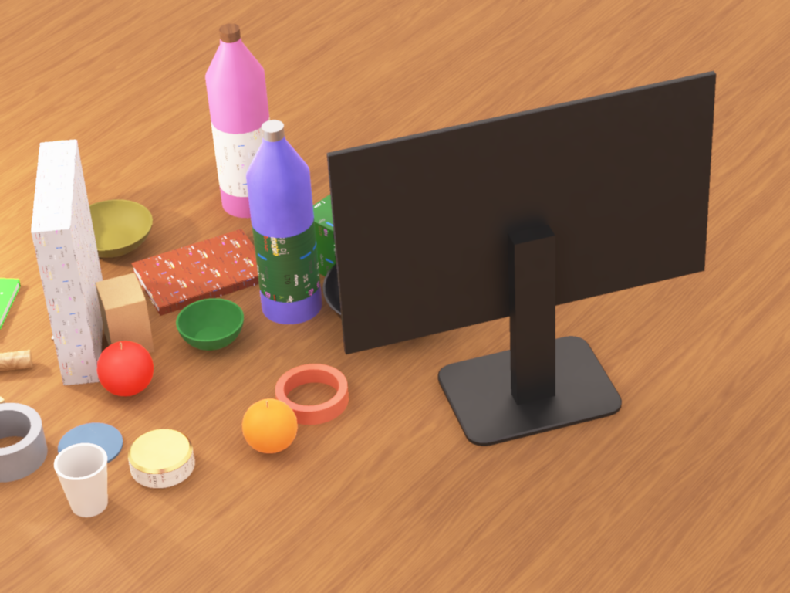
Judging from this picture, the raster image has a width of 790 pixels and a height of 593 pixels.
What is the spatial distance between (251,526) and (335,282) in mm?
465

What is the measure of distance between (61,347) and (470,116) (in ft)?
2.85

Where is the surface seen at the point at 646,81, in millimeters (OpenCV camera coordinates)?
(422, -360, 3239)

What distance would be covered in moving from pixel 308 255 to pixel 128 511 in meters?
0.46

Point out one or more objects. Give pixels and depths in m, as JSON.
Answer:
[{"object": "box", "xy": [68, 260], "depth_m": 2.568}]

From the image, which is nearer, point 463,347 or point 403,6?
point 463,347

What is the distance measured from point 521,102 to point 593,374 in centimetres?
71.1

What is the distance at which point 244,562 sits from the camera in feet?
7.92

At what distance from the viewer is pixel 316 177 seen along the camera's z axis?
306.9cm

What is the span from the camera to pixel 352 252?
2.40m

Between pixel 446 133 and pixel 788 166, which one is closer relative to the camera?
pixel 446 133

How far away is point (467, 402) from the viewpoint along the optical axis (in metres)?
2.61

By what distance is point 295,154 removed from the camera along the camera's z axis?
2653 mm

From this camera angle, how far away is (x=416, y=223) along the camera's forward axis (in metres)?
2.40

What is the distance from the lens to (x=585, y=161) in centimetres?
242.5

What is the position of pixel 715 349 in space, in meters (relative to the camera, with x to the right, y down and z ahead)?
(0.446, 0.074, 2.688)

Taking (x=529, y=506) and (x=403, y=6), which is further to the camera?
(x=403, y=6)

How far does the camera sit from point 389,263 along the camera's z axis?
7.970 ft
